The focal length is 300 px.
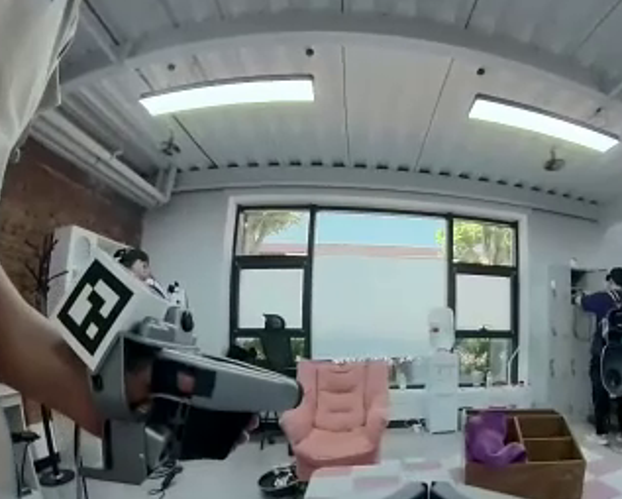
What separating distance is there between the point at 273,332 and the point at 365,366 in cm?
113.4

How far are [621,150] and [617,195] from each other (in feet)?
3.70

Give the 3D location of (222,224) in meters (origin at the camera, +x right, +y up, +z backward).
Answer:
(-1.025, 0.297, -3.749)

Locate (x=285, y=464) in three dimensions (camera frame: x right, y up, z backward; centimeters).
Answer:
(-32.9, -166.2, -207.4)

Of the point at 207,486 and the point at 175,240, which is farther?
the point at 175,240

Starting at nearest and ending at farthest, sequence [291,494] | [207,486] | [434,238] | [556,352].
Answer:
[291,494] → [207,486] → [556,352] → [434,238]

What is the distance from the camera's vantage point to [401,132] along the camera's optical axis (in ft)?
9.08

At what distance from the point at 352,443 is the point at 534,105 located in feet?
9.30

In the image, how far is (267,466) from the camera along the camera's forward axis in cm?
206.1

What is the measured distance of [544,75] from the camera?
4.882ft

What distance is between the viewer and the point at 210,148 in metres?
3.37

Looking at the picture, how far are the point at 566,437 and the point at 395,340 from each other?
10.226 feet

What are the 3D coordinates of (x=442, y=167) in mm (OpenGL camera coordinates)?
(1389, 978, -3189)

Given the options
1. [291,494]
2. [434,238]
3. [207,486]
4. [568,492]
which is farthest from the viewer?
[434,238]

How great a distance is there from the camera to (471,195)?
319.7 cm

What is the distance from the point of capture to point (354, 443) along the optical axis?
1.44 meters

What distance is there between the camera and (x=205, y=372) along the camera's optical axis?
201mm

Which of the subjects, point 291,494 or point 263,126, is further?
point 263,126

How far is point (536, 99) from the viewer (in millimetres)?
1892

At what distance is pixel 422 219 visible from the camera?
3.59 metres

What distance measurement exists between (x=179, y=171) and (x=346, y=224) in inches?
83.84

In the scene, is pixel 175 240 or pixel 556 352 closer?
pixel 556 352

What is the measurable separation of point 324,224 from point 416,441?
2.67 meters
